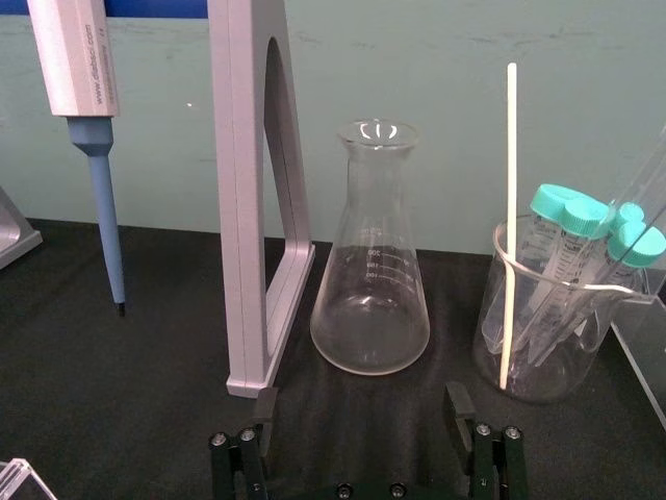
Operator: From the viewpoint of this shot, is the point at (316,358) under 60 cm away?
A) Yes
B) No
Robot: A)
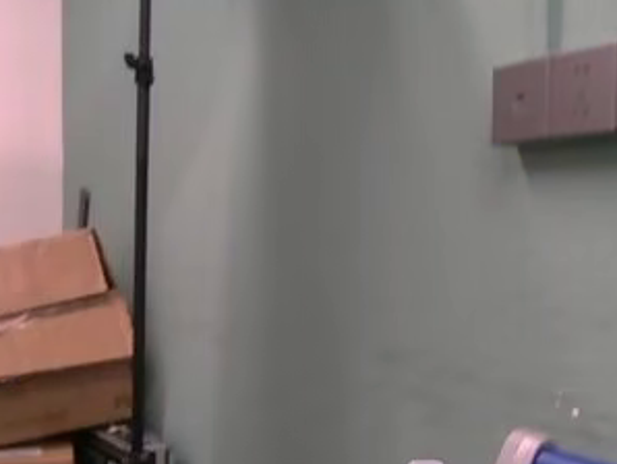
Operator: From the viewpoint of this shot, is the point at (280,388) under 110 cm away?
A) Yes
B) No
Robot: B)
